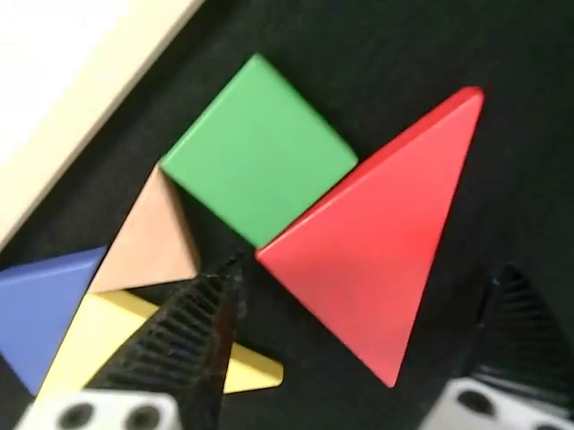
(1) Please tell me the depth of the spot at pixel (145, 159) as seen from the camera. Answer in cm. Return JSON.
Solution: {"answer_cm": 11.6}
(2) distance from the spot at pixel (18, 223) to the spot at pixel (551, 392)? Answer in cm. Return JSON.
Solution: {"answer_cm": 13.4}
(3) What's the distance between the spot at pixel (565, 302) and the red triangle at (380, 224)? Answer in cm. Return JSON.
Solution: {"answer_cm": 7.5}
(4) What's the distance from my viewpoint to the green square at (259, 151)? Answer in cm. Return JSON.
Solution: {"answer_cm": 10.4}
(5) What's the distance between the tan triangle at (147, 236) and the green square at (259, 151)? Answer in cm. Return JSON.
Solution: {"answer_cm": 4.1}
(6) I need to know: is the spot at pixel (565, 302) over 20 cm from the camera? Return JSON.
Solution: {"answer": false}
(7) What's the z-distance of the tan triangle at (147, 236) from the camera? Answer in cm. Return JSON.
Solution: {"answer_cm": 11.5}
